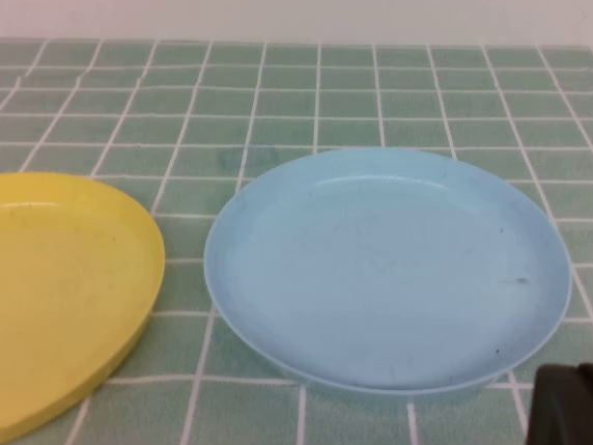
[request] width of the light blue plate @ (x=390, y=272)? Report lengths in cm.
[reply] I'd put it at 18.7 cm.
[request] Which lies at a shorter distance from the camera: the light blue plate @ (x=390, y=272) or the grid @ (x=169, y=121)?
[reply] Looks like the light blue plate.
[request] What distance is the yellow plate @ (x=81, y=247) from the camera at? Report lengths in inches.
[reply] Roughly 13.8 in.
